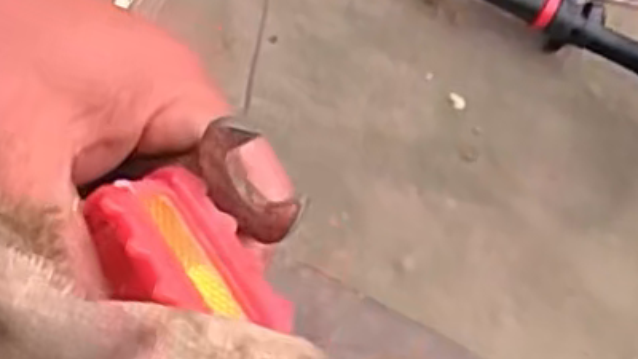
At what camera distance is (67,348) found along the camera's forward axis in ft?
0.72

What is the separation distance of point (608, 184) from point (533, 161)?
0.199 ft

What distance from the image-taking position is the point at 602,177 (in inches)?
34.66

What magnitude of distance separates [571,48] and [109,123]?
0.68 meters

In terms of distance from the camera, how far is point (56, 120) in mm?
252

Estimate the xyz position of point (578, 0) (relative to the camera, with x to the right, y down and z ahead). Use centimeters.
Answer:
(20.3, -14.3, 85.7)

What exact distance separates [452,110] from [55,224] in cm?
66.6

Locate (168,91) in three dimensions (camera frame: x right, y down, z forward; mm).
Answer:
(-40, -23, 265)

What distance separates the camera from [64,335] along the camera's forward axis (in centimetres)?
21.8

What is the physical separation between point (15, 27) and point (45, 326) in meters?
0.08

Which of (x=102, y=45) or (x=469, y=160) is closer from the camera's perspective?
(x=102, y=45)

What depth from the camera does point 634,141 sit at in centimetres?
88.4

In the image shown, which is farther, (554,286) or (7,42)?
(554,286)

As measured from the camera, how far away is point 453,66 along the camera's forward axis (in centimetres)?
88.5

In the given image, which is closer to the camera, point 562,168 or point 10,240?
point 10,240

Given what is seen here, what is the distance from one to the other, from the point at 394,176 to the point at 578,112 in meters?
0.16

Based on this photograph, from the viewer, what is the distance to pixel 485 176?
0.87 metres

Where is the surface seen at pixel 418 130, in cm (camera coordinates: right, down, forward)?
(8.1, -4.1, 87.1)

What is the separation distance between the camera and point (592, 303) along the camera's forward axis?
0.86 metres

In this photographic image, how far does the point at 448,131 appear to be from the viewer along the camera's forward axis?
0.88m

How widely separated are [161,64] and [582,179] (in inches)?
26.34
